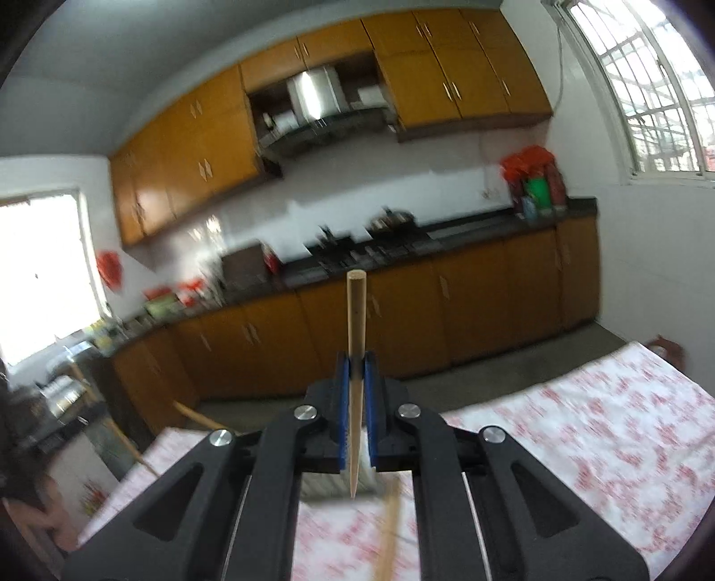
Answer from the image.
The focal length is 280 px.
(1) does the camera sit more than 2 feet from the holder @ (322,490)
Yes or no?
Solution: No
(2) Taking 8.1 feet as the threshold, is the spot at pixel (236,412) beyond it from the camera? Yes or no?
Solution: No
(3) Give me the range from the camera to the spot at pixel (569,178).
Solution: Estimated at 5 feet.
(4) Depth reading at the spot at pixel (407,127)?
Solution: Its depth is about 5 feet.
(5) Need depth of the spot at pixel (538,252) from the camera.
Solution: It's roughly 4 feet from the lens.
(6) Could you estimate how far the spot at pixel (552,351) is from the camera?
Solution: It's 4 feet away.
